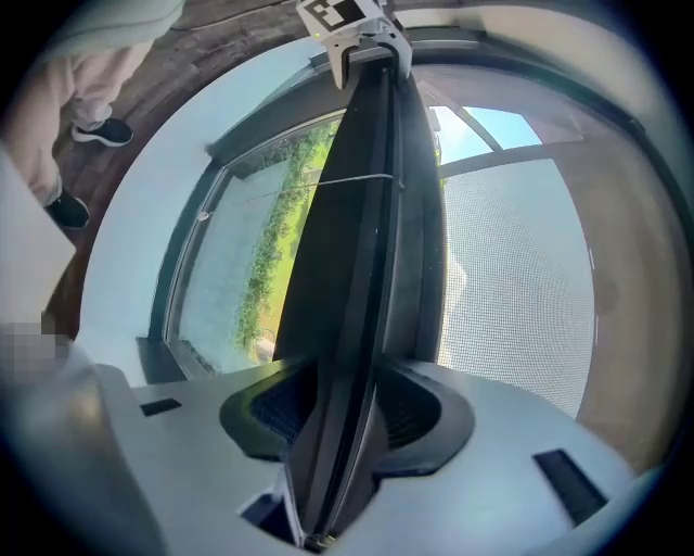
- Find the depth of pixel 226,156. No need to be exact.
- Approximately 577 mm.
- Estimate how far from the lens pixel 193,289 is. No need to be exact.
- Approximately 502 mm.
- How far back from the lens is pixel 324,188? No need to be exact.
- Approximately 139 mm.
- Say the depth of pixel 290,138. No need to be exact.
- Approximately 475 mm.
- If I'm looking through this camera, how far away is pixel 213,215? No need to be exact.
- Approximately 602 mm.
